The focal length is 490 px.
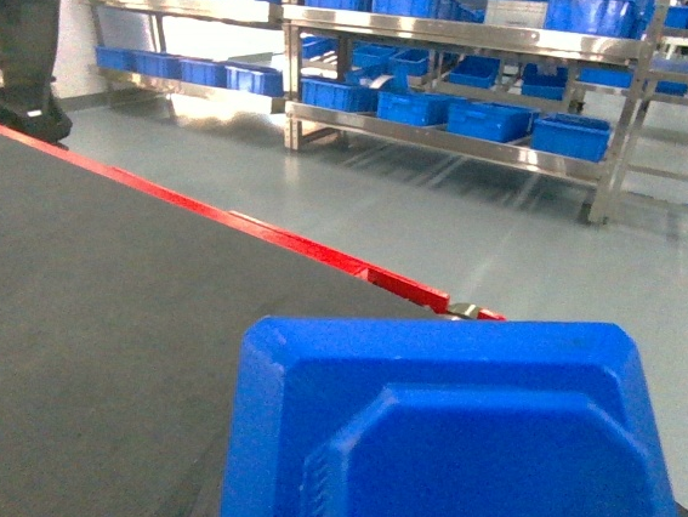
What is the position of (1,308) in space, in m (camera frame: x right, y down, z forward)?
(-0.317, 0.047, 0.466)

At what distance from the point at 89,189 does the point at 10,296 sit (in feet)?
0.92

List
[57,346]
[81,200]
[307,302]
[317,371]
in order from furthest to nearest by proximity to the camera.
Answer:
[81,200] > [307,302] > [57,346] > [317,371]

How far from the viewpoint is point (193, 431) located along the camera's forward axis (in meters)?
0.35

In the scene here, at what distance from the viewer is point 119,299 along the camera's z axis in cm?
48.6

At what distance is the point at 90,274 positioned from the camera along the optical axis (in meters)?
0.52

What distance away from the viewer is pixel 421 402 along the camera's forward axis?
5.8 centimetres

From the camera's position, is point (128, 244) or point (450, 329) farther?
point (128, 244)

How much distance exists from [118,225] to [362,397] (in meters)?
0.63

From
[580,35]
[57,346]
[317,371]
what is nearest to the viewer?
[317,371]

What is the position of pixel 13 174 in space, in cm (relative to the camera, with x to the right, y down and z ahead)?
(-49.9, -12.8, 76.3)

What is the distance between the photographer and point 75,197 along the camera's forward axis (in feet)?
2.30

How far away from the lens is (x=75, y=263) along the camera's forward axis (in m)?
0.54

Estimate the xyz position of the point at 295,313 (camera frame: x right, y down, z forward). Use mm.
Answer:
(-46, 54, 474)

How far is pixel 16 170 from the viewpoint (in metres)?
0.78

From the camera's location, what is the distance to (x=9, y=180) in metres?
0.74

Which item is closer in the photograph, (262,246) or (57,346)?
(57,346)

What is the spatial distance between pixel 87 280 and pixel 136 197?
22.4 cm

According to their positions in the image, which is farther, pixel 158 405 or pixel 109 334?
pixel 109 334

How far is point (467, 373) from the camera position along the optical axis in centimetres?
7.0

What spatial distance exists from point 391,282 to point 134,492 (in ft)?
1.08

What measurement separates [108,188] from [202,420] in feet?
1.63

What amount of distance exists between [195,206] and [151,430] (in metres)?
0.40
